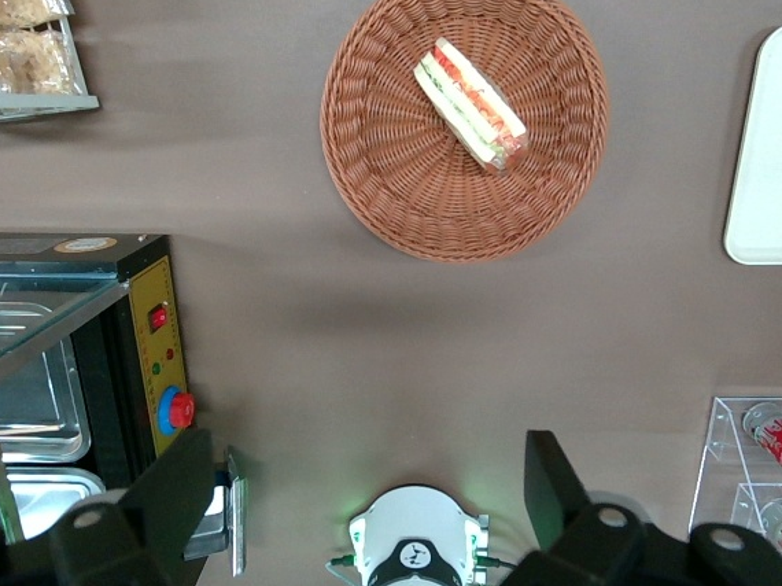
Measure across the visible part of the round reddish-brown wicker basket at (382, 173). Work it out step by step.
Actual span ≈ 29.0 cm
Edge pixels: (321, 114), (607, 114)
Span in pixels = 607 − 321 = 286 px
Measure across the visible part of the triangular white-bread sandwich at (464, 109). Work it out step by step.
Actual span ≈ 5.4 cm
Edge pixels: (447, 124), (492, 86)
Span in pixels = √((492 − 447)² + (124 − 86)²) = 59 px
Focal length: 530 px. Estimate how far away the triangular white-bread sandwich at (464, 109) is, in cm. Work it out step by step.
Depth = focal length × actual span ÷ span in pixels = 530 × 5.4 ÷ 59 = 48.5 cm
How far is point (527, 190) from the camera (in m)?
0.604
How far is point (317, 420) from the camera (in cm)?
72.3
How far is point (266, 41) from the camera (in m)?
0.576
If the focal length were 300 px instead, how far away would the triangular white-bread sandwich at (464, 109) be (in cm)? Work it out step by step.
Depth = focal length × actual span ÷ span in pixels = 300 × 5.4 ÷ 59 = 27.5 cm
